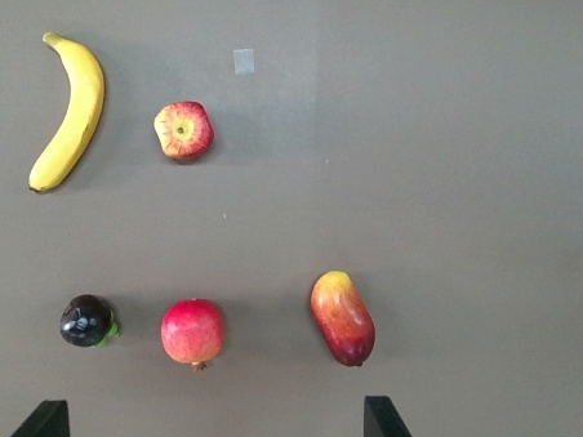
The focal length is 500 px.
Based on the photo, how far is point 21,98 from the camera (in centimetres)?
58.7

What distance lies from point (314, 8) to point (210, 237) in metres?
0.310

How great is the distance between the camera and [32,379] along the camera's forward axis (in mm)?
627

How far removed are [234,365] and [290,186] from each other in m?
0.246

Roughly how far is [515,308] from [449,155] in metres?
0.223

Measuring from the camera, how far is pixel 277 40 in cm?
61.2

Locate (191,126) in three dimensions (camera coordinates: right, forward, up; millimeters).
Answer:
(-114, 559, 103)

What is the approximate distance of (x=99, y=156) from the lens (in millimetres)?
606

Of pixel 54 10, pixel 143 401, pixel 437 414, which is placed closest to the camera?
pixel 54 10

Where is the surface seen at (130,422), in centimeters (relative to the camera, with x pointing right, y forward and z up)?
(-21.4, 64.7, -27.2)

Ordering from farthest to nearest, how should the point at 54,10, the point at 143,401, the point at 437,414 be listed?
the point at 437,414 > the point at 143,401 > the point at 54,10

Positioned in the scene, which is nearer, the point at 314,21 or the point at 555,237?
the point at 314,21

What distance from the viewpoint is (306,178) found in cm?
63.5

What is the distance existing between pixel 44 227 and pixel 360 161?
1.338 ft

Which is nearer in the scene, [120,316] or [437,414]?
[120,316]

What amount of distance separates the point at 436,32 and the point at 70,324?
562 mm

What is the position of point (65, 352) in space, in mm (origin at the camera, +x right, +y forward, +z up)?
(-296, 628, -175)

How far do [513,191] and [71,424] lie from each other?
0.655 meters

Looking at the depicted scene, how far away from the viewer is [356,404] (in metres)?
0.675

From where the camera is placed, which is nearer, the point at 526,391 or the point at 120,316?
the point at 120,316

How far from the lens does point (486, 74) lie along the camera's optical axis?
2.111 ft

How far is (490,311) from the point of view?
0.679m

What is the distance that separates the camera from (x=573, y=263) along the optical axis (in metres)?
0.683
